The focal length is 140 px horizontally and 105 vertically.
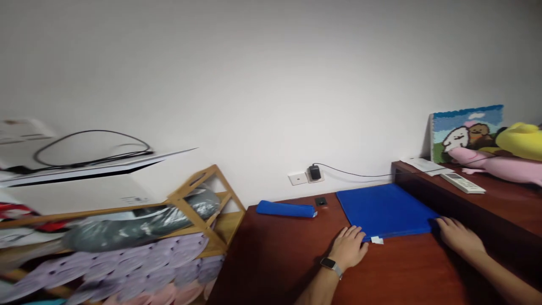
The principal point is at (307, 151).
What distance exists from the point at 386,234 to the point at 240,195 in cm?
115.1

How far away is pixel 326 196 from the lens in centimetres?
74.8

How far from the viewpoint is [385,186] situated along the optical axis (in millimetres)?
780

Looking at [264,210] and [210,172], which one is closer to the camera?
[210,172]

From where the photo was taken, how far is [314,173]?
0.62 metres

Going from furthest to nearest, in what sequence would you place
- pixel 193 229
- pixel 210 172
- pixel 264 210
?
1. pixel 264 210
2. pixel 210 172
3. pixel 193 229

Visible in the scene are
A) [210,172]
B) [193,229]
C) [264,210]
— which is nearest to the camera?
[193,229]

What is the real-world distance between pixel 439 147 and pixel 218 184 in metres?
1.08

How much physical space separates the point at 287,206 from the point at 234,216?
10.94 inches

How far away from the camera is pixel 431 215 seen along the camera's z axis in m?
0.56

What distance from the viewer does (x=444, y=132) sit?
609mm

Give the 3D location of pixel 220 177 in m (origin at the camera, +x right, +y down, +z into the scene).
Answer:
(-0.380, 0.150, 0.594)

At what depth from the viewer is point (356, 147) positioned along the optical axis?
126.5 cm

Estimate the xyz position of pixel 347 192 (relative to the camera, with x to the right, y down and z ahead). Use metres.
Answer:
(0.217, 0.292, 0.732)

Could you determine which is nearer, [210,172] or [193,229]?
[193,229]

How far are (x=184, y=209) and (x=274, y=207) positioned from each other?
356 millimetres

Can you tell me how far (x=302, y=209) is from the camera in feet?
2.05

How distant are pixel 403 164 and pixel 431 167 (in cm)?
10.5

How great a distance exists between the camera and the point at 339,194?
28.36 inches

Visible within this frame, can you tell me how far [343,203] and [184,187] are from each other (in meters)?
0.62

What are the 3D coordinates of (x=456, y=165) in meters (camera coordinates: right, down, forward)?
(0.661, 0.084, 0.602)

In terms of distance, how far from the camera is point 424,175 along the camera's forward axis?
0.57 meters
